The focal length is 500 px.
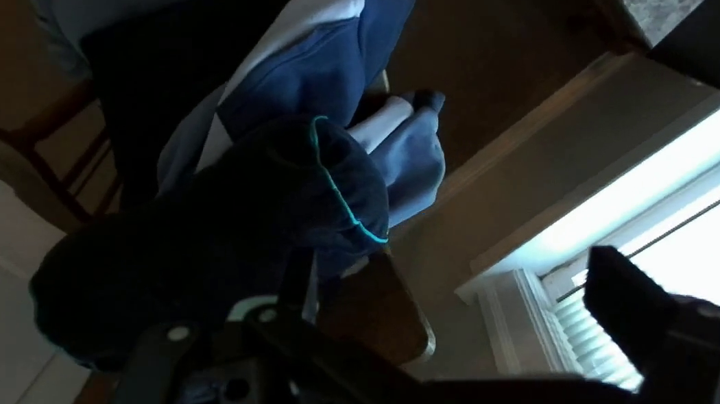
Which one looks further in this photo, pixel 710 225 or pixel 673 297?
pixel 710 225

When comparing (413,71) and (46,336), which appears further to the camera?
(413,71)

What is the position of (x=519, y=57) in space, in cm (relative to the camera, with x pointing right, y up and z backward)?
(39.6, 35.9, -124.7)

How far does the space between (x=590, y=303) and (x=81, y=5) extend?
0.888 m

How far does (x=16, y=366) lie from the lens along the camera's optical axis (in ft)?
3.972

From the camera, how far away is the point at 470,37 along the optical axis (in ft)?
4.031

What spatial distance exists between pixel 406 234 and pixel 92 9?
864 millimetres

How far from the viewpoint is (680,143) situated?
0.791m

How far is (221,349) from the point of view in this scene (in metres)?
0.111

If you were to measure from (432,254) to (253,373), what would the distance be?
3.576ft

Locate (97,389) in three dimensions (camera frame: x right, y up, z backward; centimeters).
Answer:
(-35.6, -25.4, -68.2)

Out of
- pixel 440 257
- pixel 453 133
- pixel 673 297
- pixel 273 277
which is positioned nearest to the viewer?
pixel 673 297

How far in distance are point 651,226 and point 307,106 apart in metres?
0.604

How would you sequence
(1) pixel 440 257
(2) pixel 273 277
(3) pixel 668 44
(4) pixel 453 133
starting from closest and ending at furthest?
(2) pixel 273 277 → (3) pixel 668 44 → (1) pixel 440 257 → (4) pixel 453 133

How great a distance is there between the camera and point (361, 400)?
82 mm

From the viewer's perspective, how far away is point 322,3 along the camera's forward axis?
1.725ft

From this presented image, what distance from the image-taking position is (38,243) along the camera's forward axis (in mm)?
1443

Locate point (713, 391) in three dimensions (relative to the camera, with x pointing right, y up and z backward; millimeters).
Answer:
(58, -31, -83)

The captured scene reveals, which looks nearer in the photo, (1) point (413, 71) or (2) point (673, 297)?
(2) point (673, 297)

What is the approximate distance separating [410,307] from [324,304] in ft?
0.394

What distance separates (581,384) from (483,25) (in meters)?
1.241

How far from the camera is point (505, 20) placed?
121.0cm

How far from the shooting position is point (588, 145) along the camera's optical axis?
101.5cm
